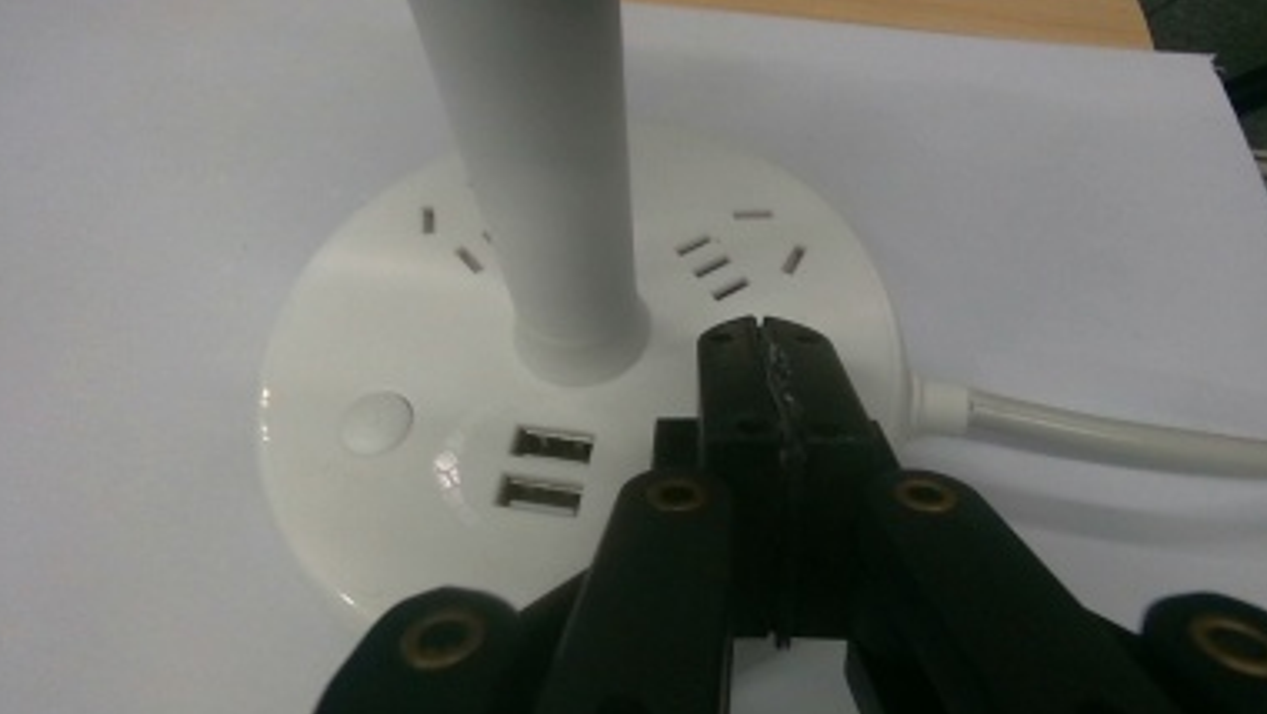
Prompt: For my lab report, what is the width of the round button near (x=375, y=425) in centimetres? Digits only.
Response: 1.2

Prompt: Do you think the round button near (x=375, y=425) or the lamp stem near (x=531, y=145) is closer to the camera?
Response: lamp stem

